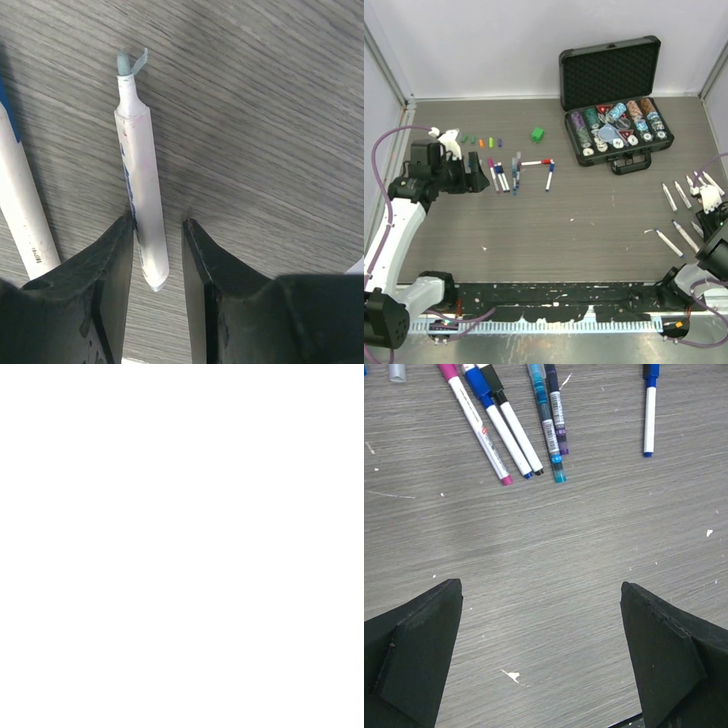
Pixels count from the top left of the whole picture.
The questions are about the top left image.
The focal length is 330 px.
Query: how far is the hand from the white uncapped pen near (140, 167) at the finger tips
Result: 0.037 m
